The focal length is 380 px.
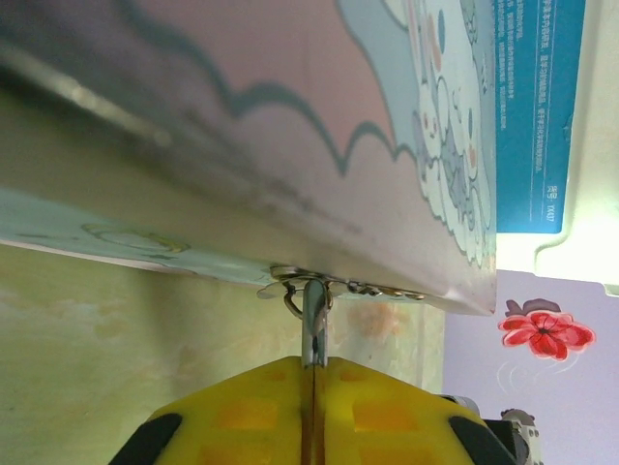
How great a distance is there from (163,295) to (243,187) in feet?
0.25

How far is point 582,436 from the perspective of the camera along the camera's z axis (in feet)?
1.66

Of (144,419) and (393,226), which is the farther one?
(144,419)

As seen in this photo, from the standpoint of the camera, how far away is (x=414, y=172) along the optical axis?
0.291 ft

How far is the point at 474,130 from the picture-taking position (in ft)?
0.49

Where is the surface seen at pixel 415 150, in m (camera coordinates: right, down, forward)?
(0.025, -0.019, 0.089)

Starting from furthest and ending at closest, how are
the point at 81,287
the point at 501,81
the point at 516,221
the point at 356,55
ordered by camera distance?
the point at 516,221
the point at 501,81
the point at 81,287
the point at 356,55

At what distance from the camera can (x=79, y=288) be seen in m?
0.09

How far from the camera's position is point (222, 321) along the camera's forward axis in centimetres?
12.9

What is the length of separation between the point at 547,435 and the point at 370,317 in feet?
1.46

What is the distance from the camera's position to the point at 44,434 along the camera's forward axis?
79mm

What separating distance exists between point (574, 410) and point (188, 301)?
2.013 feet

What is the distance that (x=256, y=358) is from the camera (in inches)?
5.72

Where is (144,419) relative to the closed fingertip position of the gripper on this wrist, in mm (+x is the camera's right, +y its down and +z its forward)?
(-45, 20, 5)

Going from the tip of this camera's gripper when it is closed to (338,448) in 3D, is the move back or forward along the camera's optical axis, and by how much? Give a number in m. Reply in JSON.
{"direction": "back", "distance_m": 0.042}

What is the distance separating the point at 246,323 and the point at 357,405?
78mm

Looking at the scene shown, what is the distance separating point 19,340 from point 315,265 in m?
0.06

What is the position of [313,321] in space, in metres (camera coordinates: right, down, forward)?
(0.001, 0.019, 0.081)

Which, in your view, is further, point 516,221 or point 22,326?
point 516,221

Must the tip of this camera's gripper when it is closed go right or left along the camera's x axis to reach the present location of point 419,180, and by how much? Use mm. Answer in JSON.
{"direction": "right", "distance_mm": 25}

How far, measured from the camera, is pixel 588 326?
545mm

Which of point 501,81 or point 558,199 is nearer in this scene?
point 501,81

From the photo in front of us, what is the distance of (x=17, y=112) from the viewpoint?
3.0 centimetres

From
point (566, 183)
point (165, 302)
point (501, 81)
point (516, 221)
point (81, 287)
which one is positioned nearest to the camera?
point (81, 287)

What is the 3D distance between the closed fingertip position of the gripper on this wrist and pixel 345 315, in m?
0.13

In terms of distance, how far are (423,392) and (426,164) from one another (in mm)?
54

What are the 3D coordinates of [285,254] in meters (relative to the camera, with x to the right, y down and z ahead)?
(-0.004, 0.004, 0.062)
